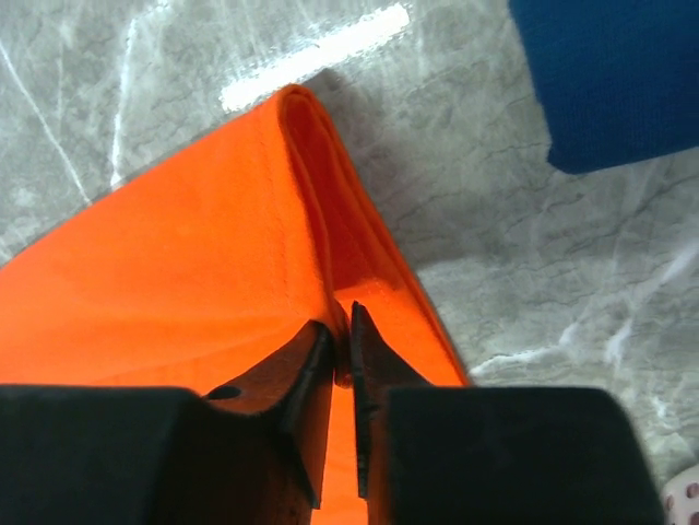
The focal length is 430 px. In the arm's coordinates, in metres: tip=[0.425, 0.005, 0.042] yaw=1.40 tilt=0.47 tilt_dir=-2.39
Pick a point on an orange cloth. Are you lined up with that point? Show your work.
Orange cloth: at (180, 279)
Spot straight below the gripper: (362, 284)
Gap right in the picture ~ -0.091 m
Gap up in the picture ~ -0.022 m
Picture right, in the arm's axes = (cos(yaw), sin(yaw)) = (cos(1.40), sin(1.40)) = (0.170, 0.985)
Picture up, in the arm's axes = (-sin(yaw), cos(yaw)) = (-0.985, 0.170)
Move = gap right * picture right + gap up * picture up = -0.091 * (0.170, 0.985) + (-0.022) * (-0.985, 0.170) = (0.006, -0.093) m
Target = tip + move = (0.425, 0.005) + (0.006, -0.093) = (0.431, -0.088) m
Distance to move = sqrt(0.006**2 + (-0.093)**2) = 0.093 m
Lined up (within 0.02 m)? 0.093 >= 0.02, so no
